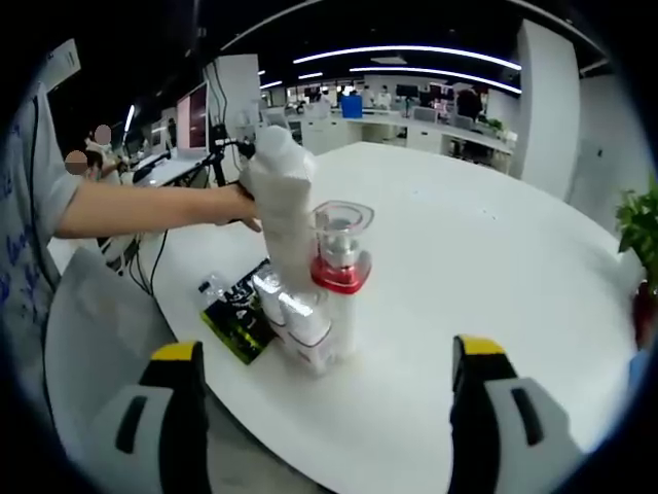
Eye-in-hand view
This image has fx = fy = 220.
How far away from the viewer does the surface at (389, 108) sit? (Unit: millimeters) It's roughly 3695 millimeters from the lens.
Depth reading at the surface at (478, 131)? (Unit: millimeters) 2312 millimeters, roughly.
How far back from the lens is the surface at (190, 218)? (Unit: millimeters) Its depth is about 203 millimeters.
